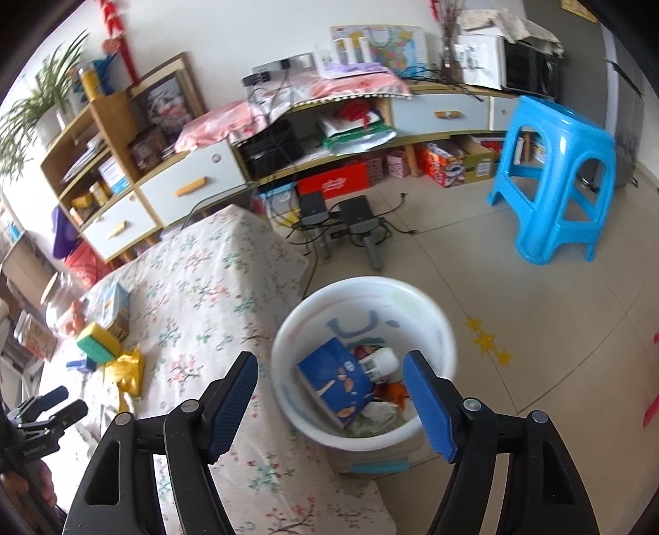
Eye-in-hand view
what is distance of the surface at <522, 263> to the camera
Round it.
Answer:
about 61 cm
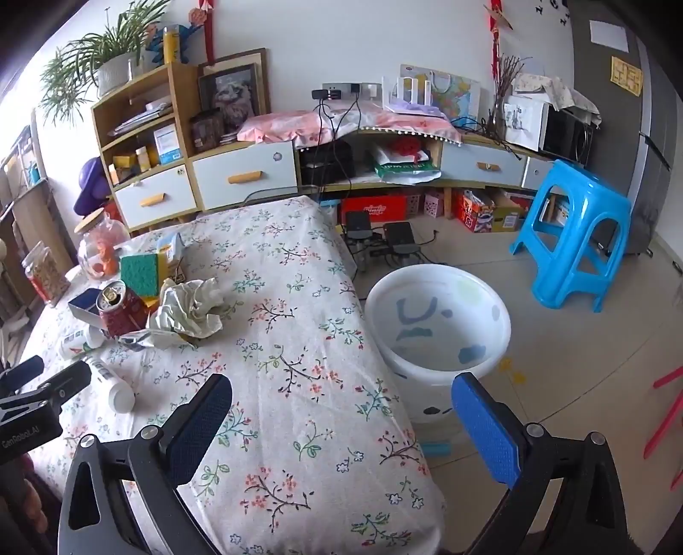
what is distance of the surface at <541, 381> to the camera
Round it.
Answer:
about 52 cm
